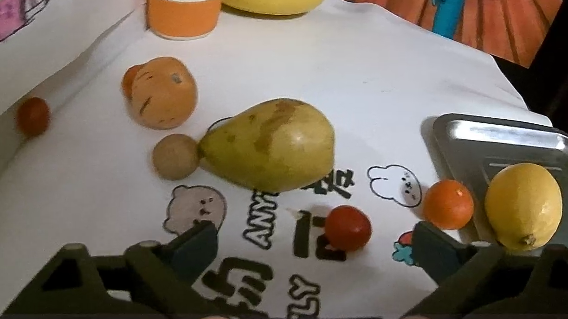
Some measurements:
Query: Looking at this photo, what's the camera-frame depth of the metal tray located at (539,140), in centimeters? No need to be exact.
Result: The estimated depth of the metal tray located at (539,140) from the camera is 31 centimeters.
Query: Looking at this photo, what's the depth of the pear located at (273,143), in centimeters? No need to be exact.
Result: The estimated depth of the pear located at (273,143) from the camera is 17 centimeters.
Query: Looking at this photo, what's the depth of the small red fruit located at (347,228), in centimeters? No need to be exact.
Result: The estimated depth of the small red fruit located at (347,228) from the camera is 17 centimeters.
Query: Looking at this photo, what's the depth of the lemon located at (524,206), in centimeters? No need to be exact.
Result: The estimated depth of the lemon located at (524,206) from the camera is 18 centimeters.
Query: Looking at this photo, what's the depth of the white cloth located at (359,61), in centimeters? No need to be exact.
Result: The estimated depth of the white cloth located at (359,61) from the camera is 37 centimeters.
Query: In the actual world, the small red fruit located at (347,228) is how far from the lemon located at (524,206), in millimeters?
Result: As the crow flies, the small red fruit located at (347,228) to the lemon located at (524,206) is 110 millimeters.
